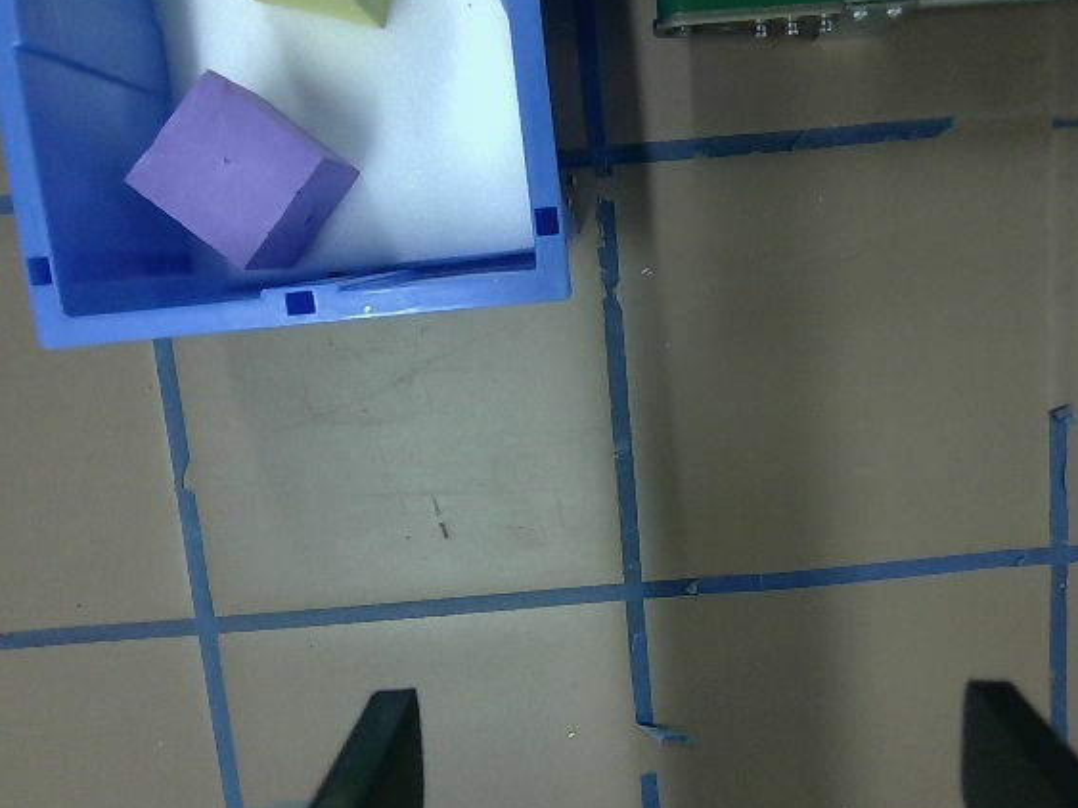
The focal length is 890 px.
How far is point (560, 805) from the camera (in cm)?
51.6
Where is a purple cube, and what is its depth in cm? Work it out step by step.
Pixel: (238, 169)
Endpoints: (167, 123), (317, 235)
Size in the image = √((317 - 167)² + (235 - 123)²) = 187 px
Real size ≈ 7.9 cm
Depth = focal length · real size / size in the image = 890 · 7.9 / 187 = 37.6 cm
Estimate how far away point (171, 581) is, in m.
0.49
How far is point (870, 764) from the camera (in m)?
0.51
